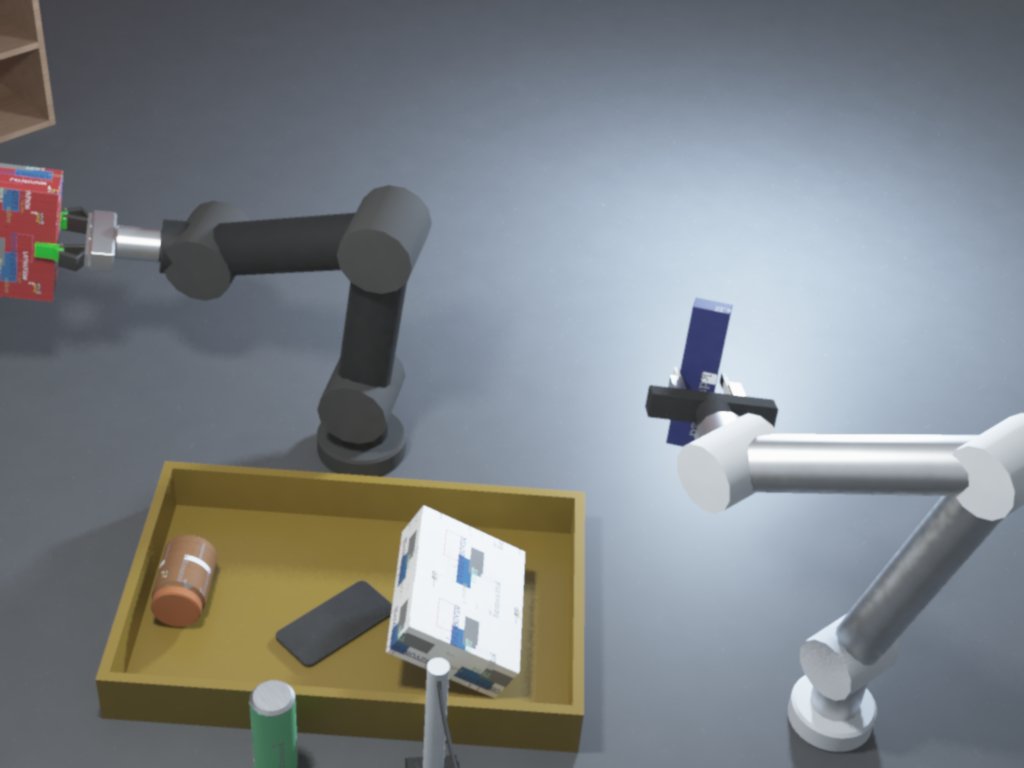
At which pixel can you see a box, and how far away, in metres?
(701, 358), 1.943 metres

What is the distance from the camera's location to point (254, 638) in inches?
81.02

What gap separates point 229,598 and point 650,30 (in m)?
1.919

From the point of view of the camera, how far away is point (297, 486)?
2210mm

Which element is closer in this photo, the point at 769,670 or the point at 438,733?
the point at 438,733

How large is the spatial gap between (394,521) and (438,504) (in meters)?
0.074

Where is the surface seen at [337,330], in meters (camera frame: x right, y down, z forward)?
(-0.292, -0.089, 2.590)

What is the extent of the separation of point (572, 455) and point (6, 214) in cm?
89.9

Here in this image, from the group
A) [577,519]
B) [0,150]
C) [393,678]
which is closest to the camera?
[393,678]

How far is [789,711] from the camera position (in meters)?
2.008

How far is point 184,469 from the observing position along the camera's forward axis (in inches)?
86.52

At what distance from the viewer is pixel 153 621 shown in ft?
6.791

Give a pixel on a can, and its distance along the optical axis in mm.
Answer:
[273, 725], 1815 mm

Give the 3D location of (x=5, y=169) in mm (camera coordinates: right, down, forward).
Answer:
(-712, -301, 2177)

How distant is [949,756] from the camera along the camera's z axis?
1983 millimetres

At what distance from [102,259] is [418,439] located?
544 millimetres

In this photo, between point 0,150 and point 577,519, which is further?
point 0,150

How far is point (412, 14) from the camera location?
11.512 ft

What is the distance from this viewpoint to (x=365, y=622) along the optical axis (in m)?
2.081
